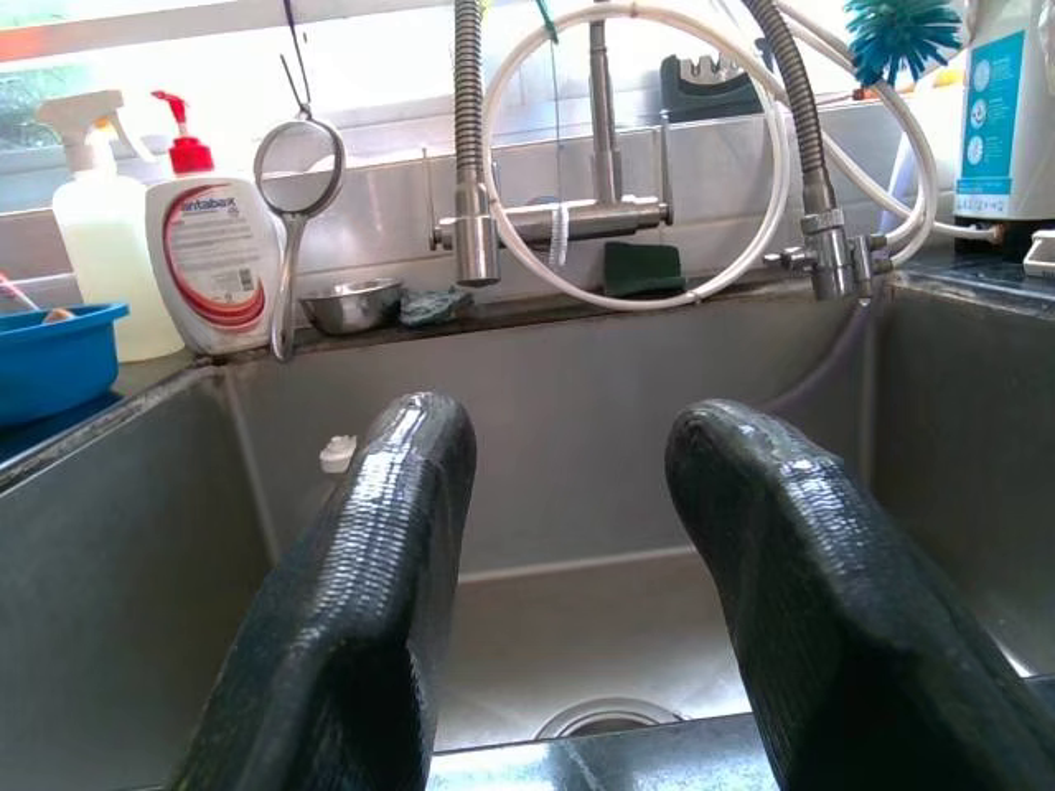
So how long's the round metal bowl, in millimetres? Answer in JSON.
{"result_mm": 70}

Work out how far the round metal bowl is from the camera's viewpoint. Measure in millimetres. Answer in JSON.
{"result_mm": 504}

